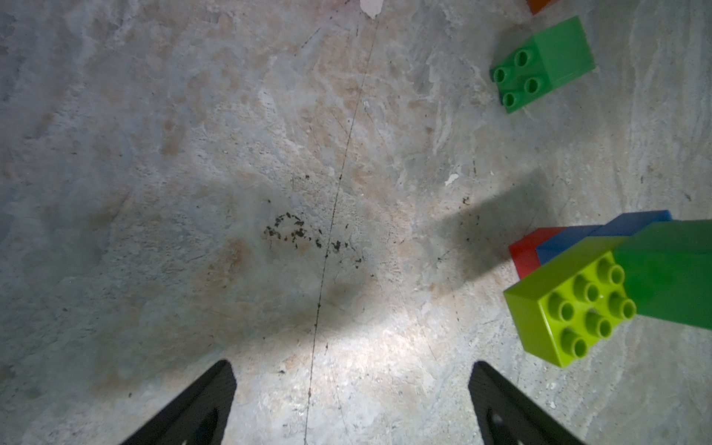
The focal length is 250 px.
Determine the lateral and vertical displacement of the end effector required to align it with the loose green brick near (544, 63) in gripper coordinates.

right: 4.5 inches / up: 4.0 inches

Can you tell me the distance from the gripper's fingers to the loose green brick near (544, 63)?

about 7.5 inches

